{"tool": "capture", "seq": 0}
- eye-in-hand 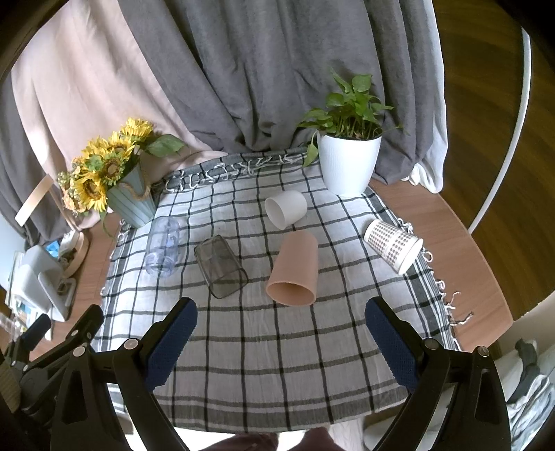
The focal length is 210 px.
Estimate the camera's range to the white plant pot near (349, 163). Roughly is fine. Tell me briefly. Estimated at 397 millimetres.
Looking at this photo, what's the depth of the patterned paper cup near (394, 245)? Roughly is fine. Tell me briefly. 313 millimetres from the camera.
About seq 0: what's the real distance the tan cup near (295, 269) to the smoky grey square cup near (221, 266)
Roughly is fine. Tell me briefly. Best guess: 158 millimetres.
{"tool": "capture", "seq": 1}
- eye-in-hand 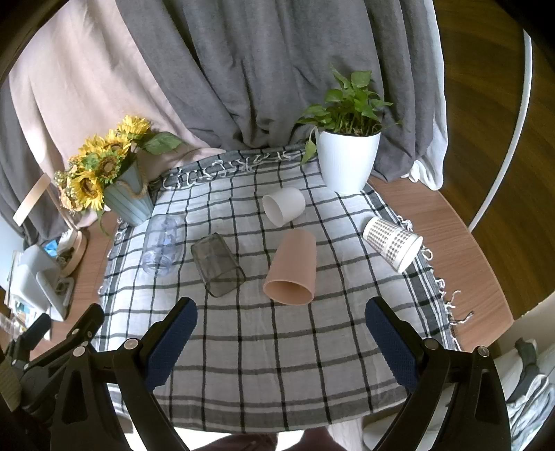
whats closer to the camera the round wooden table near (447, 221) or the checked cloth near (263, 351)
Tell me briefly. Should be the checked cloth.
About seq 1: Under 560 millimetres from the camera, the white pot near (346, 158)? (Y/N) Y
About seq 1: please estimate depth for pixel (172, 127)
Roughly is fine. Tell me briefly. Pixel (172, 127) sits about 468 millimetres away.
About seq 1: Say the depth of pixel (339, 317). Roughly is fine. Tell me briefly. I'd estimate 303 millimetres.
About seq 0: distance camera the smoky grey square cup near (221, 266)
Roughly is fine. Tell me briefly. Somewhere near 385 millimetres.
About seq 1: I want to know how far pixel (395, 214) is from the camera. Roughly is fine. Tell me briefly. Somewhere near 402 millimetres.
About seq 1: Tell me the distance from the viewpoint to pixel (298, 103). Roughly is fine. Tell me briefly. About 454 millimetres.
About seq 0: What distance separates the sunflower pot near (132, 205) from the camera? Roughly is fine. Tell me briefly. Somewhere near 444 millimetres.
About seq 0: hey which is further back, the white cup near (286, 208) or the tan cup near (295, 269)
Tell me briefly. I'd go with the white cup.
